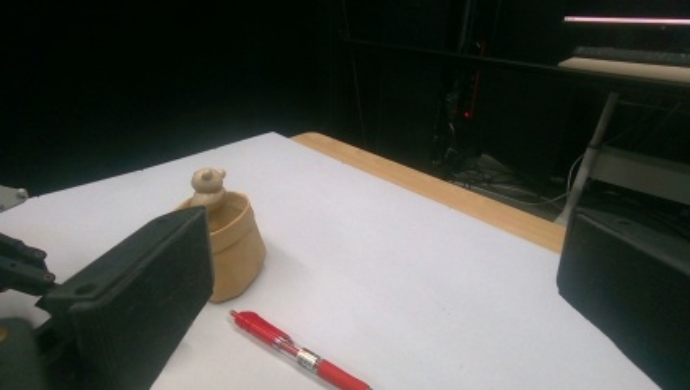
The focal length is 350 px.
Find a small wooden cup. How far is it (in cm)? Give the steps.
Position in the image: (231, 247)
Endpoints: (201, 169), (244, 290)
Apparent size = sqrt((244 - 201)^2 + (290 - 169)^2) = 128 px
Real size: about 11.7 cm
Depth = focal length * real size / apparent size = 350 * 11.7 / 128 = 32.0 cm
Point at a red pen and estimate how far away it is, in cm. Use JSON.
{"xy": [298, 355], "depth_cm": 26.3}
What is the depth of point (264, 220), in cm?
43.6
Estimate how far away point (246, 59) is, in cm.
119.1
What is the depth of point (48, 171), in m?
0.85
